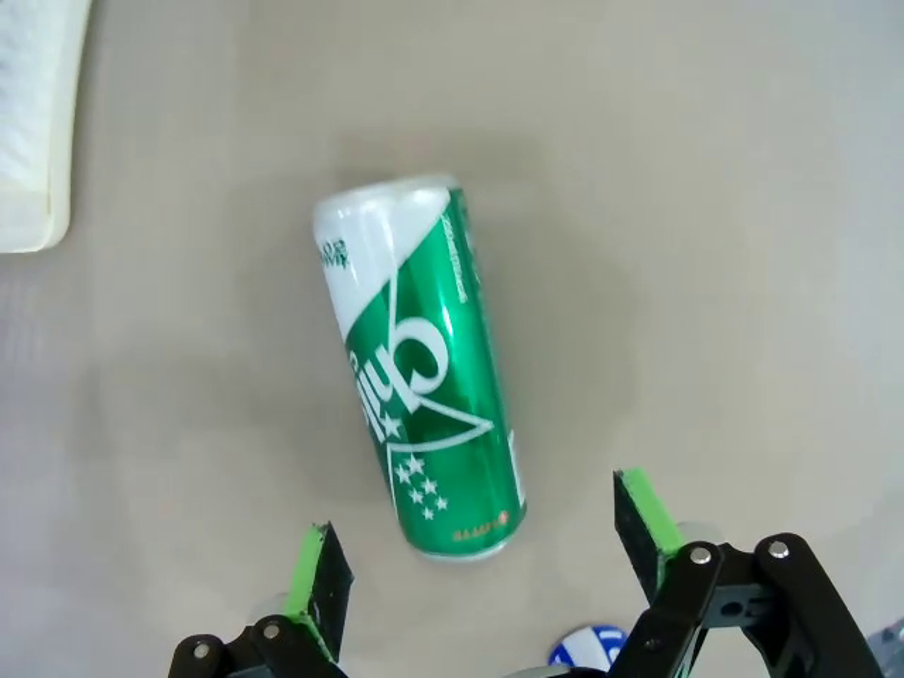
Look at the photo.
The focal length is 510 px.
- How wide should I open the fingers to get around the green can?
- About 46 millimetres.
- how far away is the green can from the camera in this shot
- Looks like 163 millimetres.
